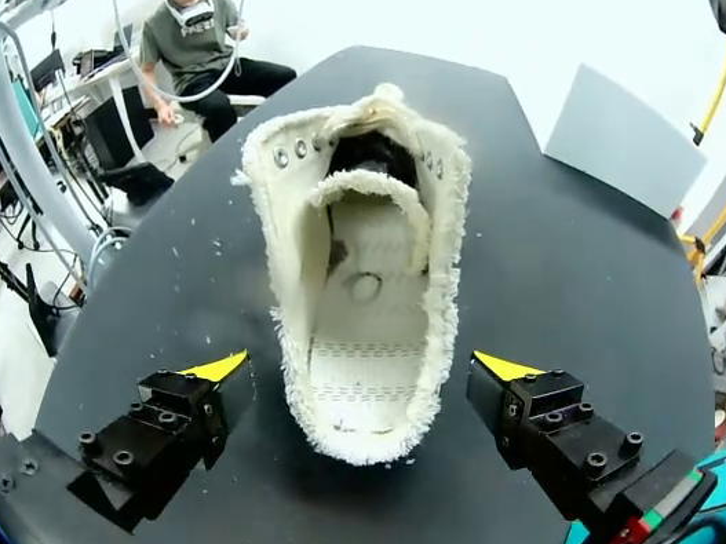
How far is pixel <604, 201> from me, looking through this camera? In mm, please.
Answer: 266 millimetres
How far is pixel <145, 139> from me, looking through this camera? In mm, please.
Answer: 1409 millimetres
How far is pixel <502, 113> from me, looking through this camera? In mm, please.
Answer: 364 millimetres
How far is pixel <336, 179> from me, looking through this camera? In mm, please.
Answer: 117 millimetres
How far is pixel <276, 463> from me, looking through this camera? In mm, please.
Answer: 123 millimetres
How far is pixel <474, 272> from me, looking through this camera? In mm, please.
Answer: 197 millimetres
